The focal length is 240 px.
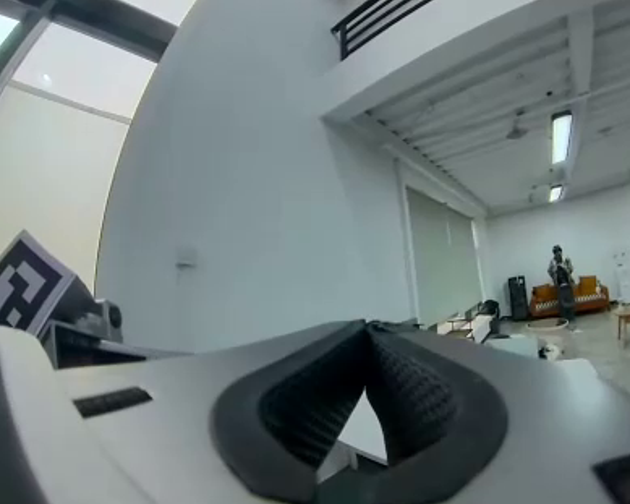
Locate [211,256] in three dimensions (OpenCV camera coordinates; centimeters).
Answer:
(-49.9, 3.3, 118.8)

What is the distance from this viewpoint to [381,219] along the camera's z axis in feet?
7.033

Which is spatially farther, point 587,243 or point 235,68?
point 587,243

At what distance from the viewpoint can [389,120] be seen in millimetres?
2107

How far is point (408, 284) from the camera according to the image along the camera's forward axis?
7.568 feet

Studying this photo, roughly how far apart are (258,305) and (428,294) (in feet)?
7.872

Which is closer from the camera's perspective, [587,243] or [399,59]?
[399,59]

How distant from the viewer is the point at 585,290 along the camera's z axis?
3330 millimetres

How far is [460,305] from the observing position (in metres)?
3.692

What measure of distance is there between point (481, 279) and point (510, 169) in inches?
106.85

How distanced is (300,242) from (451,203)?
11.558 ft

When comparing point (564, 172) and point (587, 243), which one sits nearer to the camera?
point (564, 172)

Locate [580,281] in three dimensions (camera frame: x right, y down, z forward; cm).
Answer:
(548.7, 97.5, 342.3)

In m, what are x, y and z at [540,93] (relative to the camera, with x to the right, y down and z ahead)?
(2.024, -1.378, 1.316)

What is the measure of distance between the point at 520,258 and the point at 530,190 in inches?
67.67

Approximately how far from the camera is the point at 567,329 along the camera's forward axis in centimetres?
229.0

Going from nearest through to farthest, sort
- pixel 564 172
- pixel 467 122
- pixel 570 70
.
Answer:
pixel 570 70
pixel 467 122
pixel 564 172

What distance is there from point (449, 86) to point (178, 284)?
231.7 centimetres

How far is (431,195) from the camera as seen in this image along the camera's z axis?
3.391 meters

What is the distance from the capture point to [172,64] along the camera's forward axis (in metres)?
1.031

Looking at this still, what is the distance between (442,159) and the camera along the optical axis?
2.835 meters

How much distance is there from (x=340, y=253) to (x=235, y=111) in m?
1.160

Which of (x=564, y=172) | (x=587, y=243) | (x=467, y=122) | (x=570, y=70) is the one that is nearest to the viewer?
(x=570, y=70)
